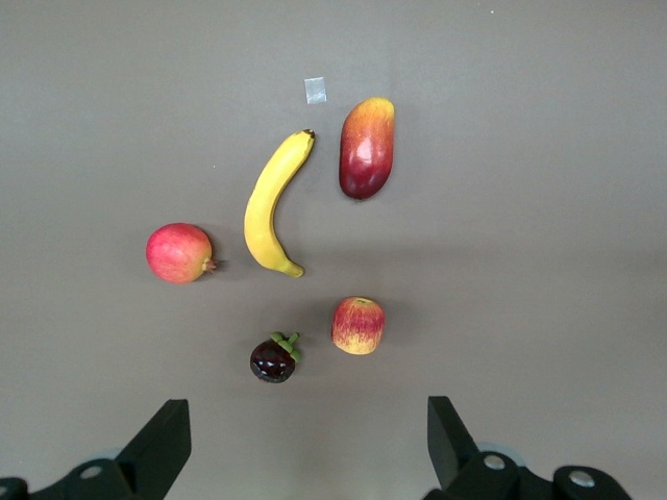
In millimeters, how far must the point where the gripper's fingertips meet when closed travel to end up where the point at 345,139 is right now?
365

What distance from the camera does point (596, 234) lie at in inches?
20.75

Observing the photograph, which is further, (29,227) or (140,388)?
(140,388)

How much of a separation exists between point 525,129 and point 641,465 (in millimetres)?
533

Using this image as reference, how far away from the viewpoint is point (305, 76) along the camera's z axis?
0.497m

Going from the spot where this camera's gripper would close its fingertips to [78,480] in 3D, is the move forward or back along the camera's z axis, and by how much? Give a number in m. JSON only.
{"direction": "back", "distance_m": 0.064}

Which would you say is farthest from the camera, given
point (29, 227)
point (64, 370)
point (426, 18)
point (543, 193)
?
point (64, 370)

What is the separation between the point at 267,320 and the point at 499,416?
1.216ft

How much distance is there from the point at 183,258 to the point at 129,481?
40.4 centimetres

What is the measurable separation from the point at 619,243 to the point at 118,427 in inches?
30.52

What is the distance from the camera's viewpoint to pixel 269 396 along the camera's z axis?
1.975 ft

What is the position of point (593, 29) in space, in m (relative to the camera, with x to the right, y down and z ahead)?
(0.303, -0.266, 0.473)

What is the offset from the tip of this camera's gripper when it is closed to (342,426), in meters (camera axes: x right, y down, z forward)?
(0.019, 0.198, 0.445)

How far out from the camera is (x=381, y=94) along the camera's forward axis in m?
0.499

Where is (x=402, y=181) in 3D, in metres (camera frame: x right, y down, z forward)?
(0.085, -0.094, 0.521)

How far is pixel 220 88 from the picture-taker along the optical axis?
1.650 ft

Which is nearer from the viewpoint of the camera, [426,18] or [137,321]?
[426,18]

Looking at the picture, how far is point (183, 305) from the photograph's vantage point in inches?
22.56

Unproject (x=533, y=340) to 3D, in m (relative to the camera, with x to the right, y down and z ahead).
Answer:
(0.276, 0.120, 0.564)

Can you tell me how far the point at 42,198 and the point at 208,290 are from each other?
0.838 feet

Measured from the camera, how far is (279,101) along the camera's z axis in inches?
19.87

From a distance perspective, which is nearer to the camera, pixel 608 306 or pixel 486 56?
pixel 486 56

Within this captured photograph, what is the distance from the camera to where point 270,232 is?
0.518 meters

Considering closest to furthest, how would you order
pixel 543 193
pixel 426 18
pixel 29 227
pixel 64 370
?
1. pixel 426 18
2. pixel 543 193
3. pixel 29 227
4. pixel 64 370

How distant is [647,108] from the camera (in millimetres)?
490

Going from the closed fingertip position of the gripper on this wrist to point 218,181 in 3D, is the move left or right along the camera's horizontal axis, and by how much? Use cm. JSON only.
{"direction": "left", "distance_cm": 14.5}

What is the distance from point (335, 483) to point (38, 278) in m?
0.539
